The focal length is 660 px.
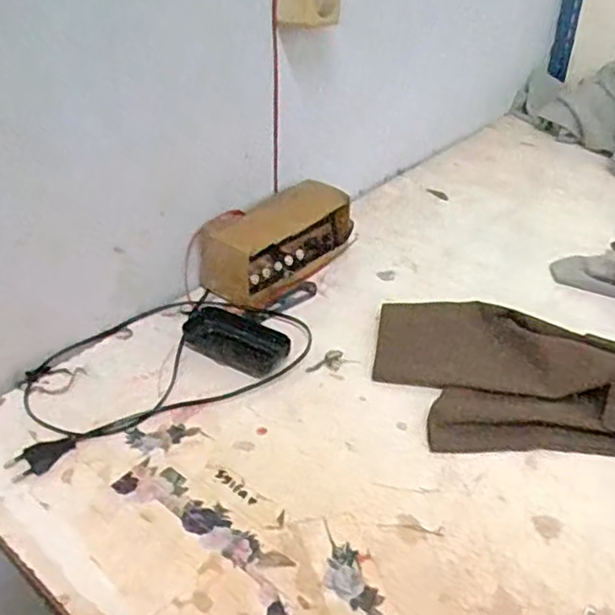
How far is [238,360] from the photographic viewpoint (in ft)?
2.080

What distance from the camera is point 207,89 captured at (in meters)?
0.660

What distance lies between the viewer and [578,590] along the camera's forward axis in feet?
1.513

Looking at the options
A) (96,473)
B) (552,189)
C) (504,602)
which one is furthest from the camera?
(552,189)

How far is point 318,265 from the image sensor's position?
2.520 feet

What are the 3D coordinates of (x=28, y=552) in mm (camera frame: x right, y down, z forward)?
(-206, 180, 485)

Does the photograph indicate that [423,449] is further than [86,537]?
Yes

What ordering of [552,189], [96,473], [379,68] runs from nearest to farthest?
[96,473], [379,68], [552,189]

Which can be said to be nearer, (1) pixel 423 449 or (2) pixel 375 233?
(1) pixel 423 449

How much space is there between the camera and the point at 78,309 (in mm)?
669

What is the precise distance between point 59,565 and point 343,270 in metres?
0.433

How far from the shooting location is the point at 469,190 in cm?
98.4

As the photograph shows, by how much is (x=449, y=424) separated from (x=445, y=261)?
273 millimetres

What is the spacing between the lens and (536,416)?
1.916 feet

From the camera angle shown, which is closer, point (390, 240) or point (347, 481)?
point (347, 481)

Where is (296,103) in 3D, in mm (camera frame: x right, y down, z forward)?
(-12, -230, 743)

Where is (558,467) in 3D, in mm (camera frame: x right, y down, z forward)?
(209, 133, 549)

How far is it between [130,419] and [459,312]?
338 millimetres

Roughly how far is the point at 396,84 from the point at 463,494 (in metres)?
0.551

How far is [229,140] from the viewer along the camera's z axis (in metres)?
0.708

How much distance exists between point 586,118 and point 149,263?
0.754 metres

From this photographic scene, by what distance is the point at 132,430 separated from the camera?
0.575 metres

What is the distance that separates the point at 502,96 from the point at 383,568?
0.912 meters
